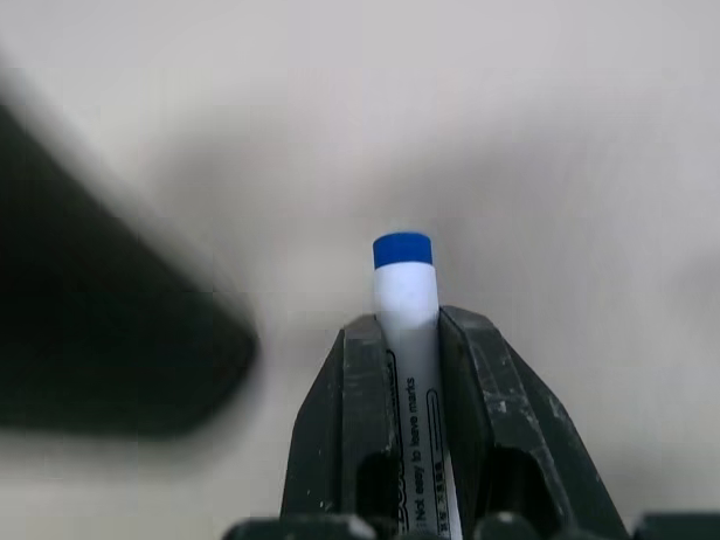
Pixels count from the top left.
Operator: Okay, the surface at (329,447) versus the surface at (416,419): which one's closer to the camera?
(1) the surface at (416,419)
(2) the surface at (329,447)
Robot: (2)
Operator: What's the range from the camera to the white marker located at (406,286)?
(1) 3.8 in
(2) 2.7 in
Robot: (1)
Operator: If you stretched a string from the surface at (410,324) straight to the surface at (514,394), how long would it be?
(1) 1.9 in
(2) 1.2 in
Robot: (2)
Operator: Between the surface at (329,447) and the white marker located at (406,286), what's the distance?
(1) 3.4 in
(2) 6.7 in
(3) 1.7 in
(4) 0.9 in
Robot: (3)
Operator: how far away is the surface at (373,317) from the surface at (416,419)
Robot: 0.9 in
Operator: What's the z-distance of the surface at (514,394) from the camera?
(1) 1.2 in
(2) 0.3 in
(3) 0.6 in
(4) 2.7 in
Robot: (4)
